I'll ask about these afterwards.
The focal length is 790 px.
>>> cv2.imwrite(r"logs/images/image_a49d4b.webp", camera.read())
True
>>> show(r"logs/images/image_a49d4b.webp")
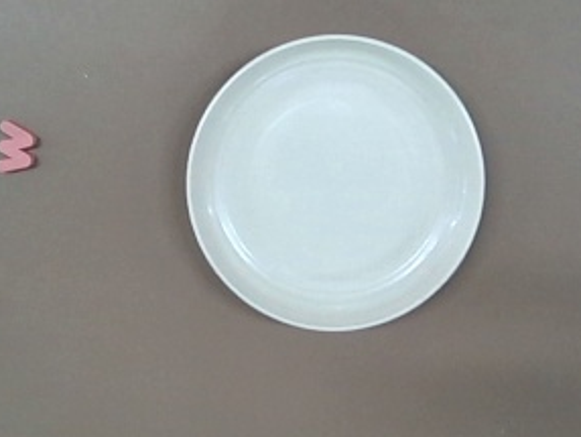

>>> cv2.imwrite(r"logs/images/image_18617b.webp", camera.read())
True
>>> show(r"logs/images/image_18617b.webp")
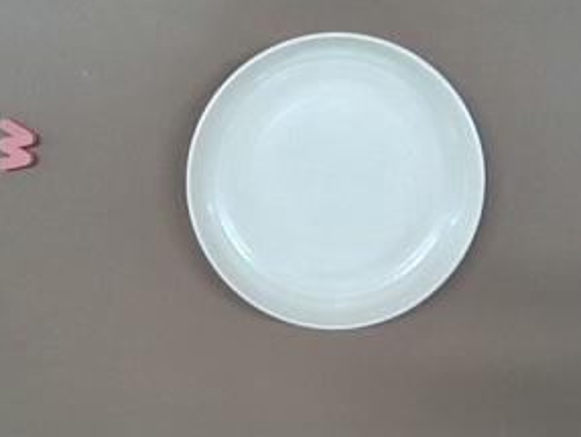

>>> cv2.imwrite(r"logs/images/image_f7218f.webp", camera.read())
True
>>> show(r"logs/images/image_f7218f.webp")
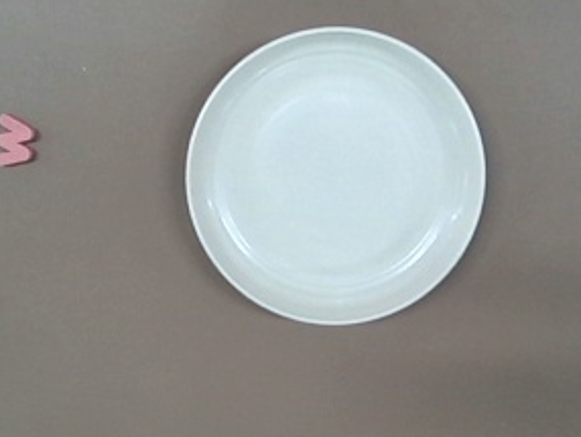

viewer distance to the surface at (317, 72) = 52.6 cm
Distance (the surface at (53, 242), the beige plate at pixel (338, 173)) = 20.7 cm
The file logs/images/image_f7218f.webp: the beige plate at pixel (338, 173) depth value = 54.1 cm
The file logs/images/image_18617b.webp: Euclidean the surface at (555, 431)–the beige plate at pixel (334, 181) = 24.7 cm
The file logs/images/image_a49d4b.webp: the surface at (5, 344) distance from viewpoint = 57.2 cm
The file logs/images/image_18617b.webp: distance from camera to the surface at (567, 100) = 53.5 cm
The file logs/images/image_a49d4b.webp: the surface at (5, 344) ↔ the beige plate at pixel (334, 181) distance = 26.7 cm
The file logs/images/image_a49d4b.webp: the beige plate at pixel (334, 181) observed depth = 54.3 cm
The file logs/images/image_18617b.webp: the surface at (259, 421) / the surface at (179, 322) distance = 9.5 cm
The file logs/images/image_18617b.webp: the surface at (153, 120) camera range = 54.3 cm
